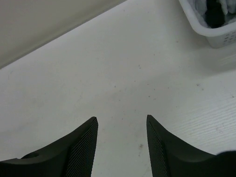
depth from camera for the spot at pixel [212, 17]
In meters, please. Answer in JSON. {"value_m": 0.334}
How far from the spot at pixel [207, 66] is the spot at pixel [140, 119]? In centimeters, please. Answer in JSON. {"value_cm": 17.9}
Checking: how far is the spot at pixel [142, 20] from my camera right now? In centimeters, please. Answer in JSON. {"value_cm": 49.6}
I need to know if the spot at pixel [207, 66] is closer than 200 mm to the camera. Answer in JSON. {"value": false}
